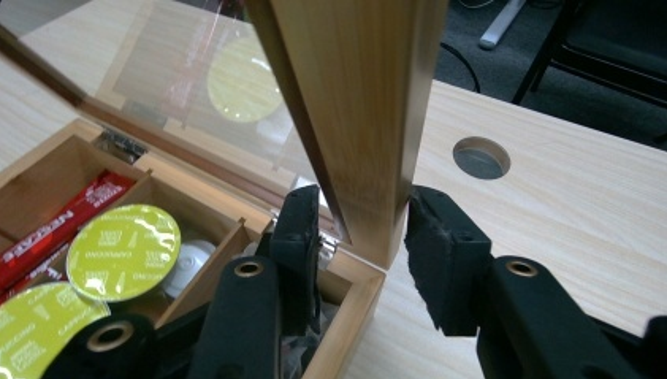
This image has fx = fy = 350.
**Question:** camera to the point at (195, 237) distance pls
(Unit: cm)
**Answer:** 22.6

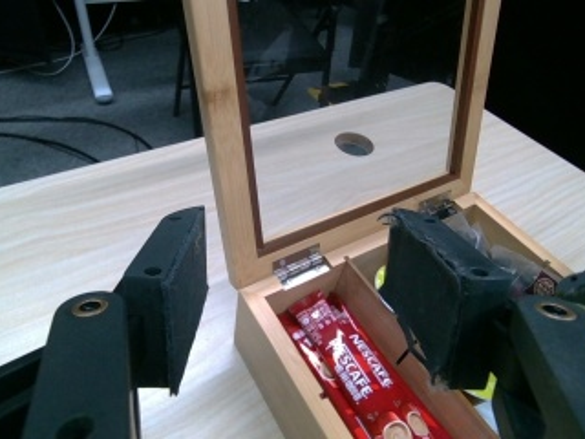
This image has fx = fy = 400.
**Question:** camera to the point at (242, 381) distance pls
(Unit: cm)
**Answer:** 28.4

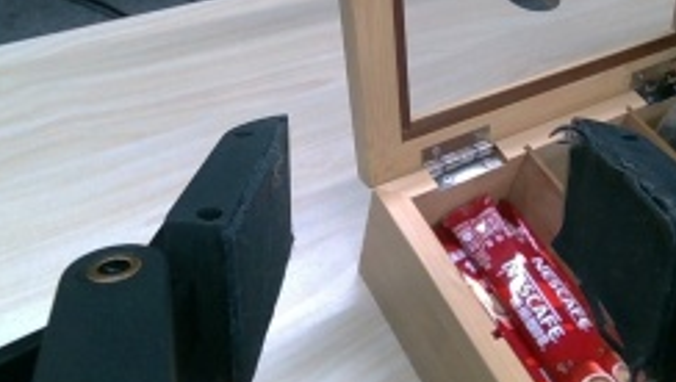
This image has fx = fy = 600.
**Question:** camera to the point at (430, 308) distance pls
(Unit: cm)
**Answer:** 25.2

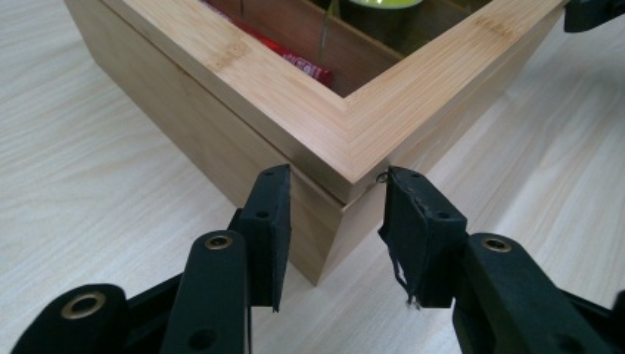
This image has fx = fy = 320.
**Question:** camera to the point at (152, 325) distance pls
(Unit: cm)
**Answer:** 6.1

